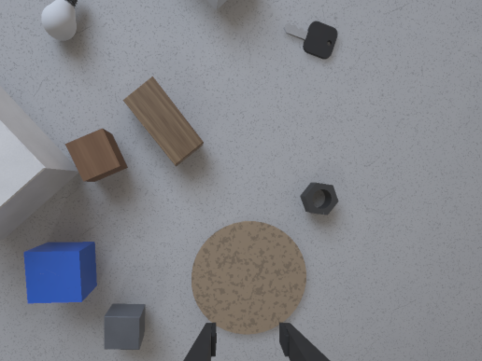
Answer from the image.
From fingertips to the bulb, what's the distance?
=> 249 mm
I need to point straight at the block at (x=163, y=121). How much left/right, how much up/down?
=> 57 mm left, 123 mm up
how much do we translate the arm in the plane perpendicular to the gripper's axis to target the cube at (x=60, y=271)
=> 131 mm left, 11 mm up
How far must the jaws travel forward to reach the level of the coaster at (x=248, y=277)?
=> 132 mm
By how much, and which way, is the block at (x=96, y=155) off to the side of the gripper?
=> 105 mm left
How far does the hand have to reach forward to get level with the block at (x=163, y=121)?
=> 99 mm
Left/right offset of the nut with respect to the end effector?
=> 77 mm right
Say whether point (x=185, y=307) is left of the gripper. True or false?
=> true
